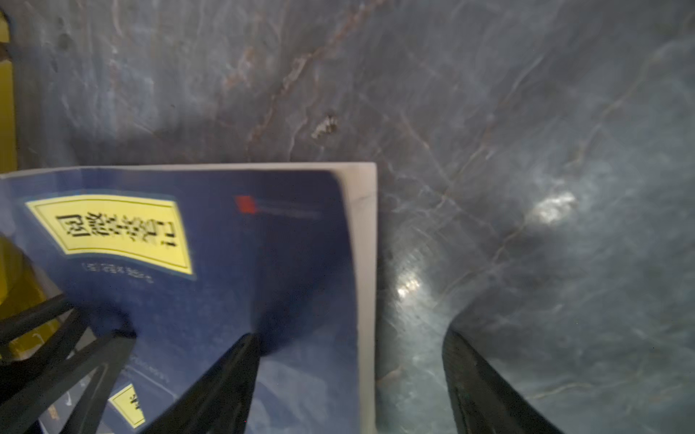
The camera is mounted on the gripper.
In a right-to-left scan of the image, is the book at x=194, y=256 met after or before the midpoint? after
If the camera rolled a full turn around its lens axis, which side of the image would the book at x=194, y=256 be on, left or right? left
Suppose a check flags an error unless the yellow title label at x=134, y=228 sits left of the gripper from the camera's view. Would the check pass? yes
